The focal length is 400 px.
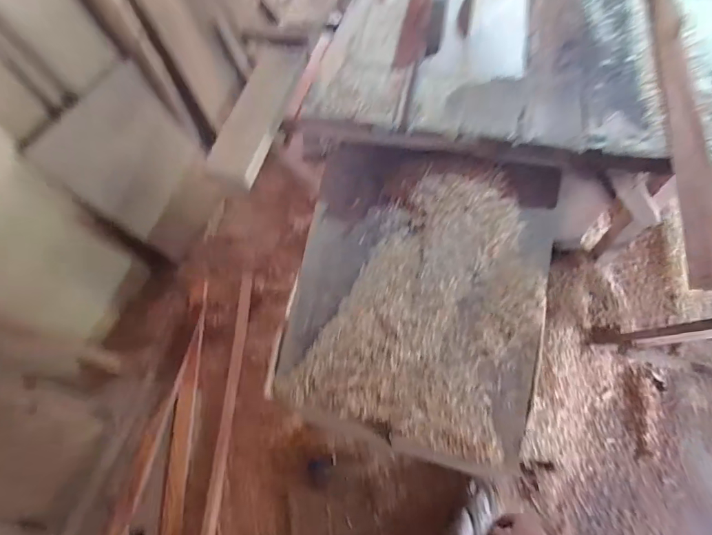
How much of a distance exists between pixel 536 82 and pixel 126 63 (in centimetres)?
140.0

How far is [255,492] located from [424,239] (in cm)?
103.2

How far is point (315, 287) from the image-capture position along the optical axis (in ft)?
3.565

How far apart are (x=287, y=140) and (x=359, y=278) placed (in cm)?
94.9

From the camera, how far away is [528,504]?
1.266 m

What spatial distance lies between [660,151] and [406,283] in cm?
66.4

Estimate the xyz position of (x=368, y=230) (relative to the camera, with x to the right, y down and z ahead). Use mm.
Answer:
(33, -100, 1095)

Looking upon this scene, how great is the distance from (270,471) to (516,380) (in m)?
0.921

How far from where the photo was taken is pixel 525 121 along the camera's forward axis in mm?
1007

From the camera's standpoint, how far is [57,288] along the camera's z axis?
1.498m

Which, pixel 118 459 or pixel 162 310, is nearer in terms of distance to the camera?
pixel 118 459

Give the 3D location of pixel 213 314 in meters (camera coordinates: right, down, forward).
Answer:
(-0.592, 0.195, 1.670)

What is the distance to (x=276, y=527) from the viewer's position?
1.321 metres

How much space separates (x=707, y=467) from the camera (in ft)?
4.198

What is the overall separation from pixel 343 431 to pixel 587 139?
1109mm

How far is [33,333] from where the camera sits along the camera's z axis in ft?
4.701

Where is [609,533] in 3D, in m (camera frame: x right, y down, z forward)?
(0.765, 0.801, 1.216)

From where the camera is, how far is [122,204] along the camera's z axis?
1.607m

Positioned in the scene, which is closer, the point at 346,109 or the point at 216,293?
the point at 346,109

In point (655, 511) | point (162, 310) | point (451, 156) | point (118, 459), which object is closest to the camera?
point (451, 156)

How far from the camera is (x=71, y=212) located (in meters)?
1.473

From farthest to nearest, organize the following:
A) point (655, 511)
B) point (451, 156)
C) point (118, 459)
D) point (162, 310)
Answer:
point (162, 310), point (118, 459), point (655, 511), point (451, 156)
